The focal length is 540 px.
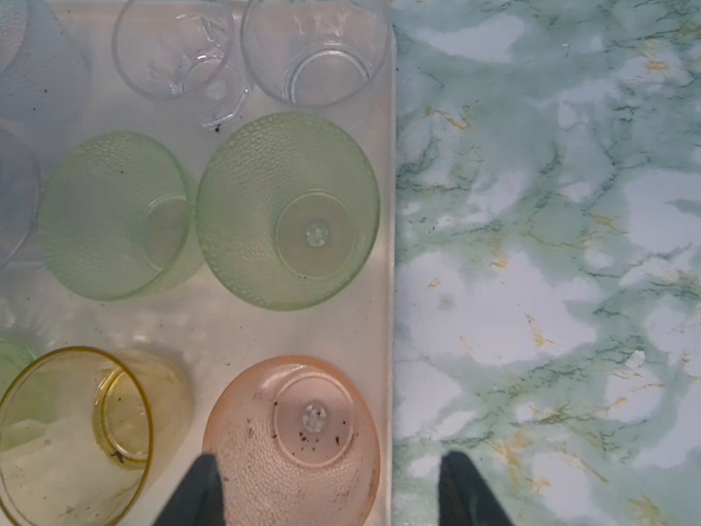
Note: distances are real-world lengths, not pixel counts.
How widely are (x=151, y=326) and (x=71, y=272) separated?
0.083m

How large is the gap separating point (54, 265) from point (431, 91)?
22.3 cm

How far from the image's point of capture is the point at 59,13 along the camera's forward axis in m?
0.332

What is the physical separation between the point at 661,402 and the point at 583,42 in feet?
0.633

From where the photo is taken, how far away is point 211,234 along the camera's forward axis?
222 millimetres

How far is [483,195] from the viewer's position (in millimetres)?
318

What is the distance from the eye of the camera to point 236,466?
0.271 meters

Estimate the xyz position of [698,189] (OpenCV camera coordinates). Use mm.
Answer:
(195, -41, 313)

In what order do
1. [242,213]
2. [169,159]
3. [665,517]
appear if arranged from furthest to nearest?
[665,517], [169,159], [242,213]

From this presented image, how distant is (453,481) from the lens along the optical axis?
0.094 metres

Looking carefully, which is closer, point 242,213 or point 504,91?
point 242,213

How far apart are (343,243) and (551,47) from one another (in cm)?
19.8

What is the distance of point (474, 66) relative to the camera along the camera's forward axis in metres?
0.323

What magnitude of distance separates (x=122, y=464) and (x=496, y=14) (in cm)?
32.6

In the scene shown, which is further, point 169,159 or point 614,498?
point 614,498

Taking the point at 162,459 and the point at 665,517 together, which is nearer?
the point at 162,459

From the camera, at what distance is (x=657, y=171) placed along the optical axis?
1.030 feet

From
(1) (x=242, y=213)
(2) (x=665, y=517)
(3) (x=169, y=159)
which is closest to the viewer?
(1) (x=242, y=213)

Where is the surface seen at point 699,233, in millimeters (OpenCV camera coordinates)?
(192, -18, 311)

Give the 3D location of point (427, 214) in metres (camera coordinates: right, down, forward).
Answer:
(0.045, -0.028, 0.319)

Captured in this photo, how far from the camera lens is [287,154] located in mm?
222

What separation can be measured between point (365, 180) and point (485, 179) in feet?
0.404

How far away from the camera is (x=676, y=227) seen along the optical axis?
1.023 feet
